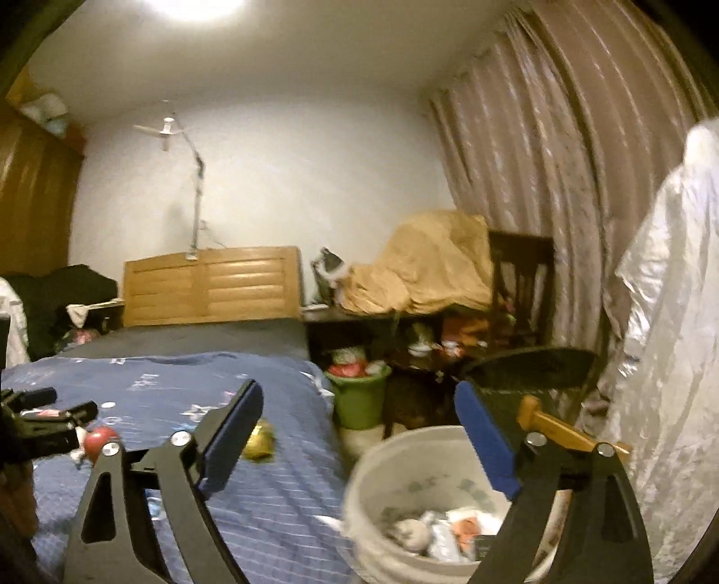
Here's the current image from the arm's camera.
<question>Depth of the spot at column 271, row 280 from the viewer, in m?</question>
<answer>1.930 meters</answer>
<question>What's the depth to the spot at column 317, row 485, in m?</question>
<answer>0.277 meters</answer>
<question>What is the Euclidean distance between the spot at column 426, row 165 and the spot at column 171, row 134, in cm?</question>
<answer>204.5 centimeters</answer>
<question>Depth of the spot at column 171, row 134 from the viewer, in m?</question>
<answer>1.148 meters</answer>
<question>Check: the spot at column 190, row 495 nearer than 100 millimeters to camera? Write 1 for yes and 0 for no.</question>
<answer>1</answer>
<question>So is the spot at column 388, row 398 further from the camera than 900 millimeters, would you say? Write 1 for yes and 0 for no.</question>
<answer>1</answer>
